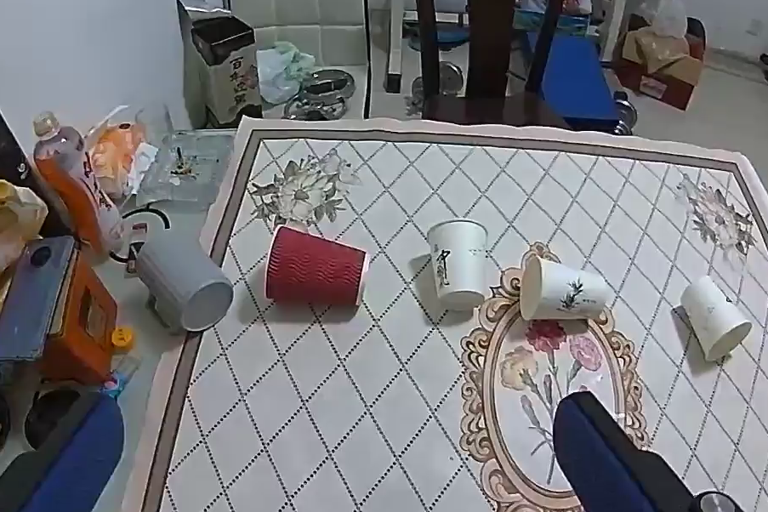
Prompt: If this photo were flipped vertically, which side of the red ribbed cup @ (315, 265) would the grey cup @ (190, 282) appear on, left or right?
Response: left

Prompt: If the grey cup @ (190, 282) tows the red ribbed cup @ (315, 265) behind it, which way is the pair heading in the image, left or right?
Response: left

